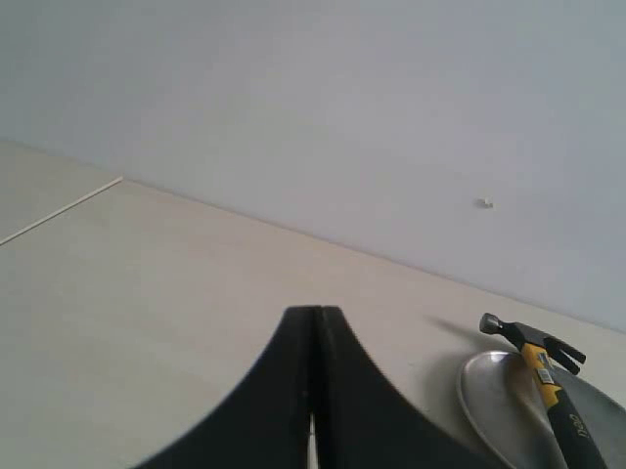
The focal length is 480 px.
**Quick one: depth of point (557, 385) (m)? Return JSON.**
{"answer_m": 0.425}

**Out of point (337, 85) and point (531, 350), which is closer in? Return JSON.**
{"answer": "point (531, 350)"}

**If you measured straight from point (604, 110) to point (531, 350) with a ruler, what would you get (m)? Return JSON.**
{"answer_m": 0.265}

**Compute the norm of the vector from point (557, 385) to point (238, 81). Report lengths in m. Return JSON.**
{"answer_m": 0.470}

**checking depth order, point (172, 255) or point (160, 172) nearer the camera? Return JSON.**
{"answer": "point (172, 255)"}

